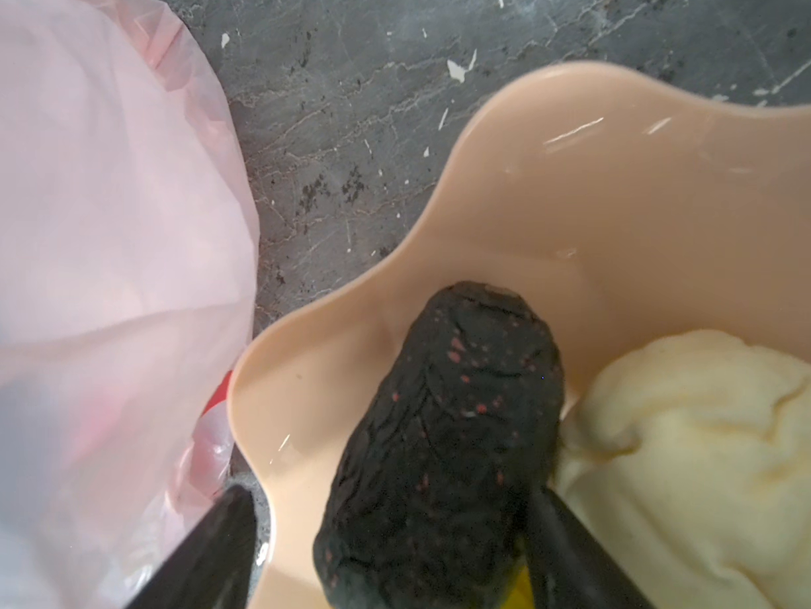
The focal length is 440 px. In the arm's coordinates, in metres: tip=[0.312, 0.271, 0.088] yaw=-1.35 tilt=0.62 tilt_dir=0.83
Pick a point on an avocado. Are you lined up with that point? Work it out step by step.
Avocado: pixel (436, 440)
Going straight down, the gripper lands at: (388, 503)
Error right in the image ≈ 0.010 m
Error up in the image ≈ 0.013 m
Image right, in the arm's axes = (cos(yaw), sin(yaw)) = (cos(-1.35), sin(-1.35)) = (0.219, -0.976)
Image up, in the arm's axes = (-sin(yaw), cos(yaw)) = (0.976, 0.219)
Move = error right × image right + error up × image up = 0.010 × (0.219, -0.976) + 0.013 × (0.976, 0.219) = (0.015, -0.007) m
Goal = tip + move = (0.312, 0.271) + (0.015, -0.007) = (0.327, 0.264) m
Distance to move = √(0.015² + (-0.007)²) = 0.017 m
Lined up (within 0.02 m)? 0.017 < 0.02, so yes
